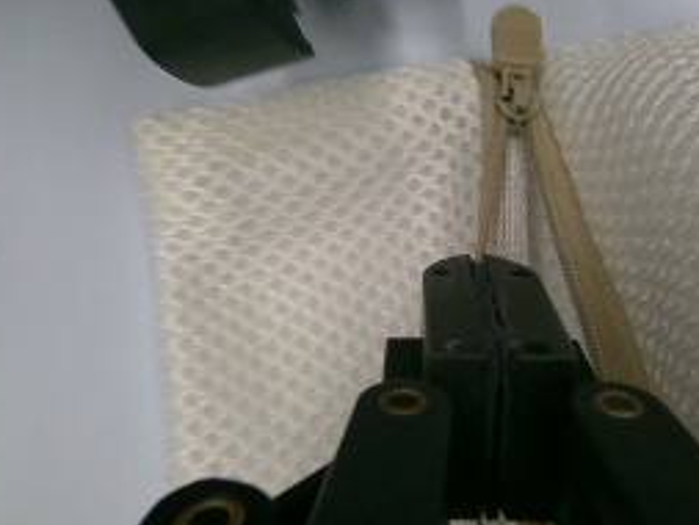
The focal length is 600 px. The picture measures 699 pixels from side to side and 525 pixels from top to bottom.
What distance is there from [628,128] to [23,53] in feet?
0.457

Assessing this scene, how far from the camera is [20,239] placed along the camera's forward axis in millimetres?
137

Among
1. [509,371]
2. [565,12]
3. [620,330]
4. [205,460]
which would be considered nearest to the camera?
[509,371]

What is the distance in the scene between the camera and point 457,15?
14.4 centimetres

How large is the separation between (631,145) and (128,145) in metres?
0.112

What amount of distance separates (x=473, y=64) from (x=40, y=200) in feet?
0.325

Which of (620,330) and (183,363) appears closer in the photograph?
(620,330)

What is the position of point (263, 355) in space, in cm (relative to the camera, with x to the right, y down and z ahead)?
(-1.6, 1.8, 11.7)

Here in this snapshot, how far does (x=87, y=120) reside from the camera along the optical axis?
0.468ft

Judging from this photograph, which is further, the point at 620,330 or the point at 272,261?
the point at 272,261

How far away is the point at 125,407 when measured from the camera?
128mm

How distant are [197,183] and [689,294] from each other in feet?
0.335

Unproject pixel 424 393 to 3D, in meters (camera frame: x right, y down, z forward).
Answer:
(0.009, 0.015, 0.069)

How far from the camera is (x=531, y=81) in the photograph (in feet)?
0.437

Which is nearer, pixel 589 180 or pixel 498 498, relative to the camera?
pixel 498 498

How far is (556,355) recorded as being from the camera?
7.2cm

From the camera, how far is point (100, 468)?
0.126m

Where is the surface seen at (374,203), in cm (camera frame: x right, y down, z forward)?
(0.5, -1.1, 11.3)

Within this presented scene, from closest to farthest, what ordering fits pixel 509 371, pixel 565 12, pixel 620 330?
pixel 509 371, pixel 620 330, pixel 565 12

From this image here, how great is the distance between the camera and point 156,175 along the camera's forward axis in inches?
5.36

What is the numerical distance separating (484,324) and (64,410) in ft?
0.302

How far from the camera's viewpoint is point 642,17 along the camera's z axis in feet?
0.460

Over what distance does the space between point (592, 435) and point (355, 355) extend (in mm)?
54
